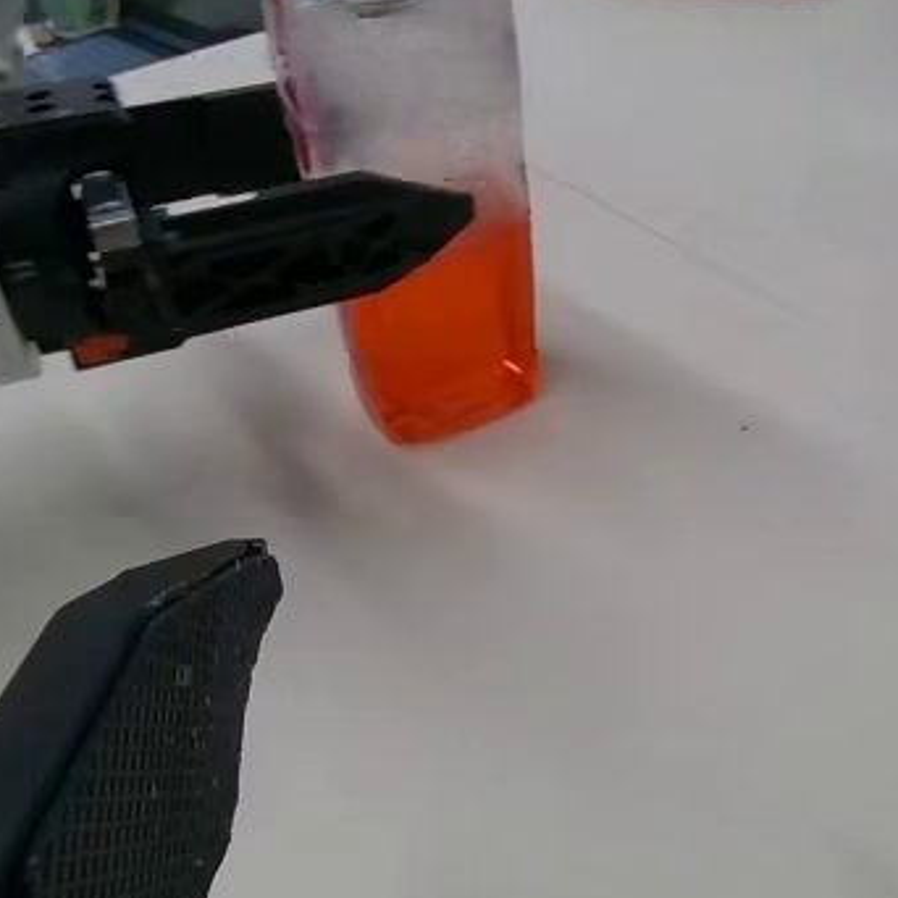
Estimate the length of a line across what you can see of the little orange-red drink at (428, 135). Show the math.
Physical size: about 5.7 cm
Edge pixels: (297, 152), (521, 124)
Apparent size = sqrt((521 - 297)^2 + (152 - 124)^2) = 226 px
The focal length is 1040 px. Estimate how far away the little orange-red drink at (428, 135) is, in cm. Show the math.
Distance from the camera = focal length * physical size / apparent size = 1040 * 5.7 / 226 = 26.2 cm
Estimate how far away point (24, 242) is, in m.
0.218
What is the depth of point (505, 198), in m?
0.272
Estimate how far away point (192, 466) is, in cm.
30.2
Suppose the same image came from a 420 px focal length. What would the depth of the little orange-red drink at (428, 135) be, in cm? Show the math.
Distance from the camera = focal length * physical size / apparent size = 420 * 5.7 / 226 = 10.6 cm
